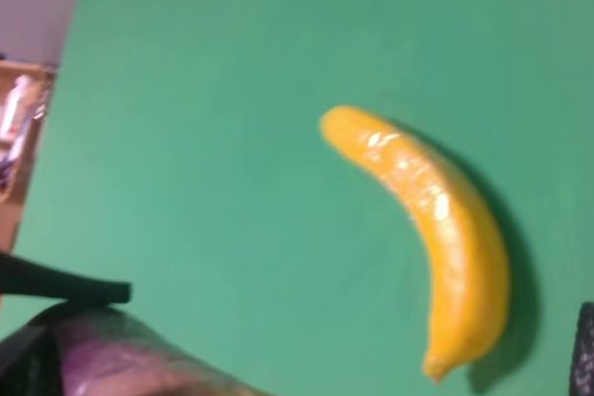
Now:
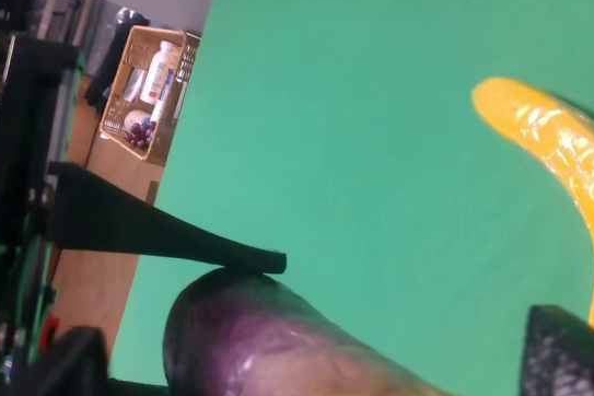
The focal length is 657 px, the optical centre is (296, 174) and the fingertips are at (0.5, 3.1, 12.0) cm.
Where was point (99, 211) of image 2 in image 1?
out of view
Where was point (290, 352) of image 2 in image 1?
[122, 374]
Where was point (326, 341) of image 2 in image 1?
[157, 360]
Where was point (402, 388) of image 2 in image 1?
[219, 392]
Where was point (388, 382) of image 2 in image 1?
[208, 388]
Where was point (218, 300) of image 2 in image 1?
[59, 331]
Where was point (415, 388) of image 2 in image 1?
[232, 390]
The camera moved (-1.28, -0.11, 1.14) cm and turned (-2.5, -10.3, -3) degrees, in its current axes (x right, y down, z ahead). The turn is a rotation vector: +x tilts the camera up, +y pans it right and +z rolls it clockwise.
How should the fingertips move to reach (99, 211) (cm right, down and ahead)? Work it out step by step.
Same point in image 1: out of view, so can't triangulate
Depth by eye ≈ 18.7 cm
Right of the camera = (x - centre x) * depth / focal length = (99 - 296) * 18.7 / 657 = -5.6 cm
Down from the camera = (y - centre y) * depth / focal length = (211 - 174) * 18.7 / 657 = 1.1 cm
Offset = (right, down, depth) - fingertips = (-5.6, 1.1, 18.7) - (0.5, 3.1, 12.0) = (-6.1, -2.0, 6.7) cm
Between the fingers? no
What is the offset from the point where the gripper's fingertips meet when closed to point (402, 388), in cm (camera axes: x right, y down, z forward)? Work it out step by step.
Same point in image 1: (219, 392)
Lens distortion: small
With the camera's turn undone = (219, 392) rotated by (2.5, 10.3, 3) degrees = (327, 358)
Shift in x = 327 - 402 = -75 px
Pixels from centre = 327 - 296 = 31 px
Depth = (focal length * move right - pixels from centre * move ahead) / shift = (657 * (-1.28) - 31 * 1.14) / (-75) = (-840.96 - 35.34) / (-75) = -876.3 / (-75) = 11.7 cm
Right of the camera = (x - centre x) * depth / focal length = (402 - 296) * 11.7 / 657 = 1.9 cm
Down from the camera = (y - centre y) * depth / focal length = (388 - 174) * 11.7 / 657 = 3.8 cm
Offset = (right, down, depth) - fingertips = (1.9, 3.8, 11.7) - (0.5, 3.1, 12.0) = (1.4, 0.7, -0.3) cm
Between the fingers? yes
